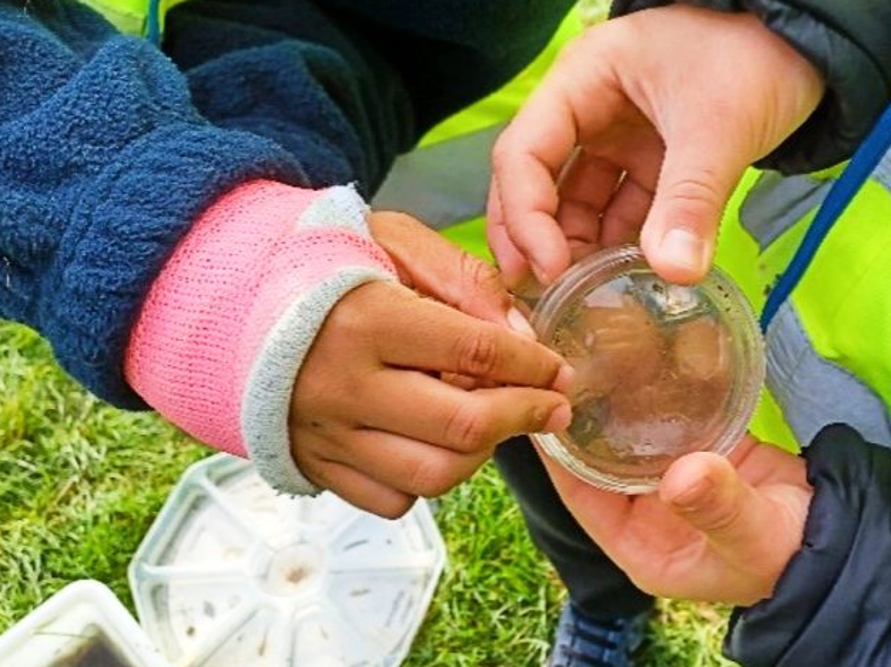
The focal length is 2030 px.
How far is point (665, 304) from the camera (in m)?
0.832
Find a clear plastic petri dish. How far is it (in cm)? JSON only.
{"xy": [647, 368], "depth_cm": 83.9}
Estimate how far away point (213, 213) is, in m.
0.754
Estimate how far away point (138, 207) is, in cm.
74.3
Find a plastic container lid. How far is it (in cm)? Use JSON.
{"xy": [281, 592], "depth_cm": 118.2}
